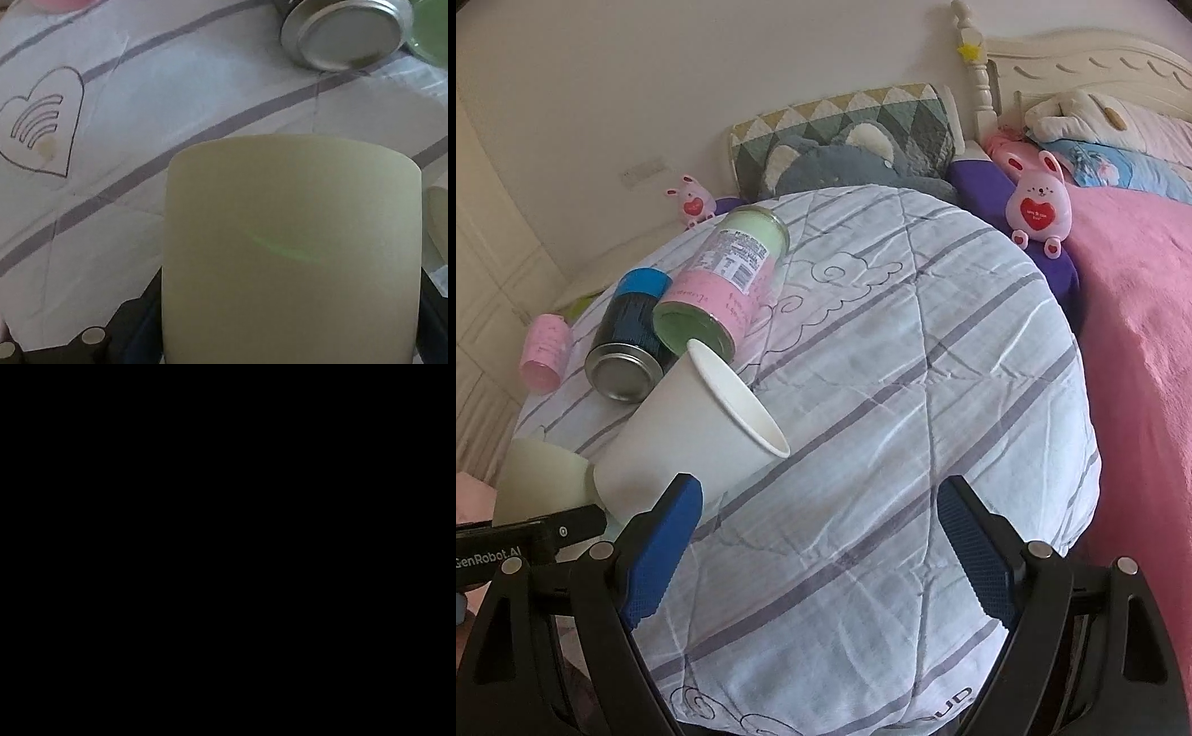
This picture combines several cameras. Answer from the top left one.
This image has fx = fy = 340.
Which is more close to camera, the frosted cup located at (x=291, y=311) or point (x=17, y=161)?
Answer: The frosted cup located at (x=291, y=311)
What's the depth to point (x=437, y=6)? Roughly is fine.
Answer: 13 cm
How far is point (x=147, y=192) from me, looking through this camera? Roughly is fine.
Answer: 15 cm
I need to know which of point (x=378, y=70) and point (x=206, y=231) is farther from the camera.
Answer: Point (x=378, y=70)
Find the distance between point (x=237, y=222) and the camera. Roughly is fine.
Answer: 7 cm
